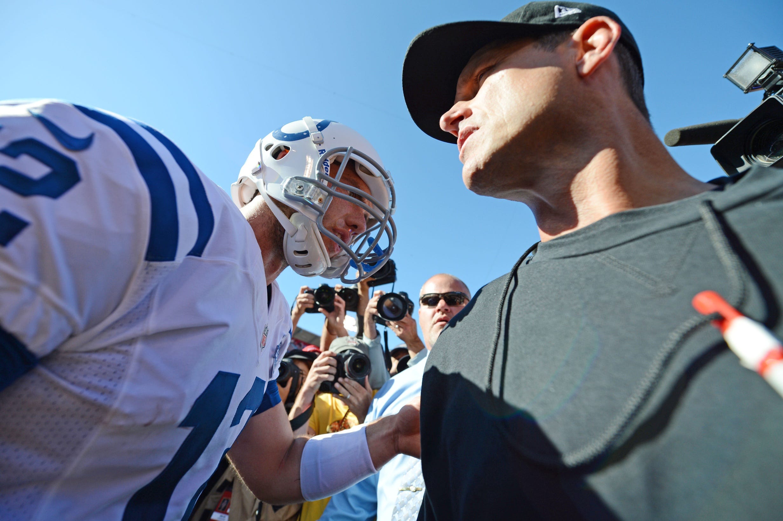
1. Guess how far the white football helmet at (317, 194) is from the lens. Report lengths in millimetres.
732 mm
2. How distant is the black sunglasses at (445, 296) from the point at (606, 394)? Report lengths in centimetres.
80.6 cm
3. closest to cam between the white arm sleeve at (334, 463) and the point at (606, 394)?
the point at (606, 394)
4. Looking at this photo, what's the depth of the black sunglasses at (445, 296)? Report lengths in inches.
46.8 in
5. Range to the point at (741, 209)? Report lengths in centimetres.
38.4 cm
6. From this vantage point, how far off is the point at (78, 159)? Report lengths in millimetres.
406 mm
